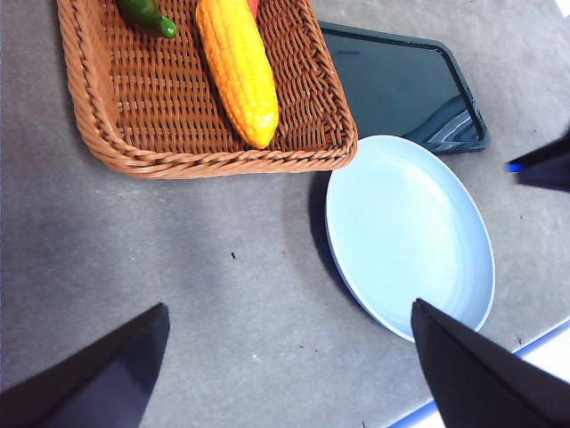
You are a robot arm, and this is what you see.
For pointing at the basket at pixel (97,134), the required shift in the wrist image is up.
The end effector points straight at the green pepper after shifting 10.3 cm left and 10.3 cm up.
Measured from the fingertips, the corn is 23.4 cm away.
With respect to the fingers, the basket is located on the left.
